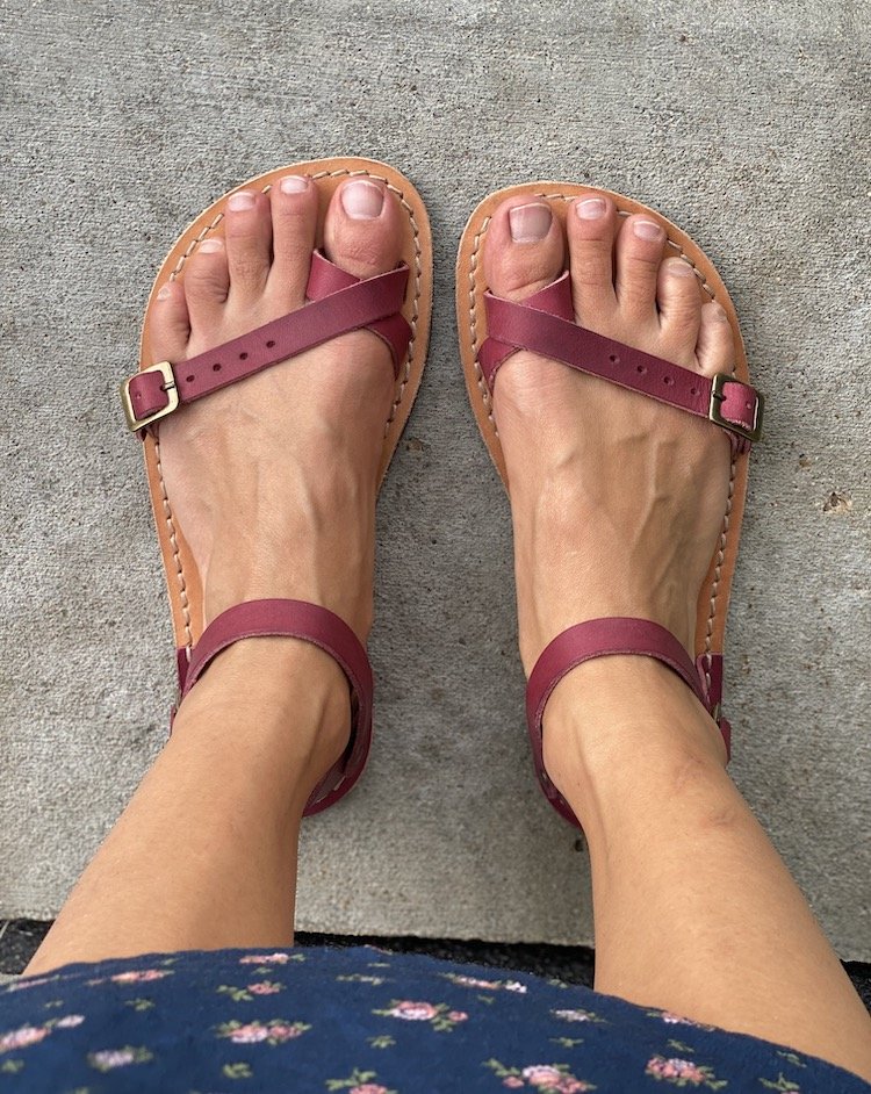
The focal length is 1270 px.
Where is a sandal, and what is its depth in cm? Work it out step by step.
Position in the image: (246, 358)
Endpoints: (307, 813), (325, 163)
Size in the image = √((325 − 307)² + (813 − 163)²) = 650 px
Physical size ≈ 22.4 cm
Distance = focal length × physical size / size in the image = 1270 × 22.4 / 650 = 43.8 cm
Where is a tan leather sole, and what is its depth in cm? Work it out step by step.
Position in the image: (404, 383)
Endpoints: (178, 645), (387, 167)
Size in the image = √((387 − 178)² + (645 − 167)²) = 522 px
Physical size ≈ 18.2 cm
Distance = focal length × physical size / size in the image = 1270 × 18.2 / 522 = 44.3 cm
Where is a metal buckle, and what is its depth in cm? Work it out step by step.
Position in the image: (165, 387)
Endpoints: (128, 425), (171, 365)
Size in the image = √((171 − 128)² + (425 − 365)²) = 74 px
Physical size ≈ 2.6 cm
Distance = focal length × physical size / size in the image = 1270 × 2.6 / 74 = 44.6 cm
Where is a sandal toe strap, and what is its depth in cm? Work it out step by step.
Position in the image: (276, 342)
Endpoints: (126, 404), (407, 283)
Size in the image = √((407 − 126)² + (404 − 283)²) = 306 px
Physical size ≈ 10.5 cm
Distance = focal length × physical size / size in the image = 1270 × 10.5 / 306 = 43.6 cm
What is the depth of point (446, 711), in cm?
45.5
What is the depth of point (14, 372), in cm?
44.6
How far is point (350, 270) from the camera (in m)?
0.434
